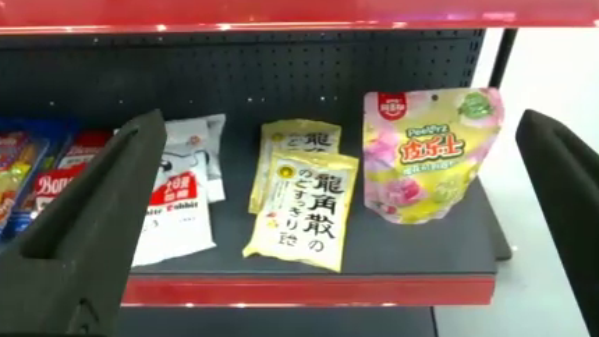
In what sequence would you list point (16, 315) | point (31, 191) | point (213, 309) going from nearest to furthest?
point (16, 315), point (31, 191), point (213, 309)

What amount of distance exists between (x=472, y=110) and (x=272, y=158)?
1.011 feet

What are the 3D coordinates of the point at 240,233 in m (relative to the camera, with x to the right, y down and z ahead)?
(-0.081, 0.091, 0.651)

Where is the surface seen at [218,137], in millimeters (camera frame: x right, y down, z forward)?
(-131, -51, 747)

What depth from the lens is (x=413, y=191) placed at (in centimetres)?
61.5

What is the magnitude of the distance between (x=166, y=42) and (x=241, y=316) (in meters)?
0.602

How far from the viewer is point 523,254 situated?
119.7 cm

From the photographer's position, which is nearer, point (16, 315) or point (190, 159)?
point (16, 315)

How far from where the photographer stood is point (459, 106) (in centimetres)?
54.6

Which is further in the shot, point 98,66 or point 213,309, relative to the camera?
point 213,309

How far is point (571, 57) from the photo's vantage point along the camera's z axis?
1.700m

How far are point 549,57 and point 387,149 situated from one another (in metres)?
1.455

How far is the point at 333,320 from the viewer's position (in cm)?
99.3

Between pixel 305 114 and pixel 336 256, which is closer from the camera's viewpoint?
pixel 336 256

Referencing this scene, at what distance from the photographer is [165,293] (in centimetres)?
62.3

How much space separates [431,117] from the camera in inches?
21.70

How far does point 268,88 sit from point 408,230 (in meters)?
0.321

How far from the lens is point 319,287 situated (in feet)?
2.003

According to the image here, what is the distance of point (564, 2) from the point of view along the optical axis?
29.9 cm

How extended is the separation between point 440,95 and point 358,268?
0.246 meters

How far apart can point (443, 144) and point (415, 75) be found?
0.694 feet

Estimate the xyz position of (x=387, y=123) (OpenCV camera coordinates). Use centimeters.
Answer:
(10.9, -5.5, 55.6)

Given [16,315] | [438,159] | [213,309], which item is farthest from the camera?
[213,309]
